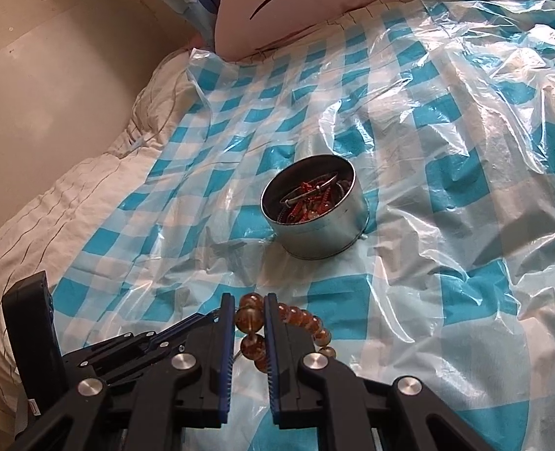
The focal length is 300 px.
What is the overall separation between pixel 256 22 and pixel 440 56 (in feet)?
2.140

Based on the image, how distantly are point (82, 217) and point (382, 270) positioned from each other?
1.641 feet

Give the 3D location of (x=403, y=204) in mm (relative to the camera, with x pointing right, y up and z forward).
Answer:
(115, 19, 258)

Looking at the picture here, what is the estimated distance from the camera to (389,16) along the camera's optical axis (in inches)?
22.70

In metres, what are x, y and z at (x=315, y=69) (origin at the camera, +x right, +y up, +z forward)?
(0.091, 0.352, 0.616)

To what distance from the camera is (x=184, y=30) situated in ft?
3.620

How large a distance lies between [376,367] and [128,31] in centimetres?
137.2

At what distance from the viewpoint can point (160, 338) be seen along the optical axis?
21.2 centimetres

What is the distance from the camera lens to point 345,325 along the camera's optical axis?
0.686 ft

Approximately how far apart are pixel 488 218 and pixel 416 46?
393 millimetres

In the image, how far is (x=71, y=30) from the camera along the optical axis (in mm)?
740

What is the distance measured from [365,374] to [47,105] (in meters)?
1.043

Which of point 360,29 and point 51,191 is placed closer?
point 51,191

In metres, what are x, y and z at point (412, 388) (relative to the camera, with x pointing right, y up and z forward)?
(0.036, -0.042, 0.065)

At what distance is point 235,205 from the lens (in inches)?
14.98

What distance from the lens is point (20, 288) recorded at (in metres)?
0.116

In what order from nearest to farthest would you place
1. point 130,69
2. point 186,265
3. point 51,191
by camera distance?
point 186,265, point 51,191, point 130,69

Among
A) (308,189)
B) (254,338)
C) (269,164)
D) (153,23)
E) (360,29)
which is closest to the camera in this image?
(254,338)

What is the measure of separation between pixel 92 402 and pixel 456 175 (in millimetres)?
281

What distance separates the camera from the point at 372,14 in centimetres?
63.3

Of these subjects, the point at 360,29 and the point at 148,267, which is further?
the point at 360,29

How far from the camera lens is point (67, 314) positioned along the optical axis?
34.8cm

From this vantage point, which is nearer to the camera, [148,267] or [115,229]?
[148,267]
